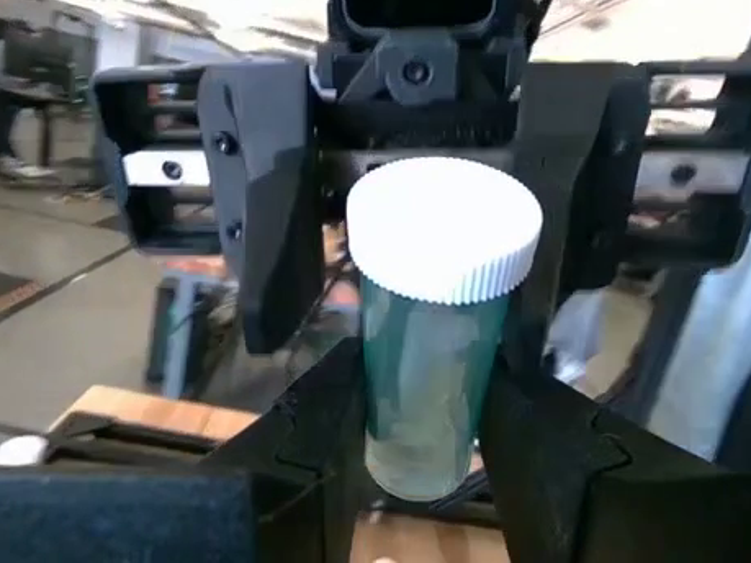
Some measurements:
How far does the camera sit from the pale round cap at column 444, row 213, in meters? 0.076 m
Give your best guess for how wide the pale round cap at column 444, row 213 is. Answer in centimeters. 2.7 cm
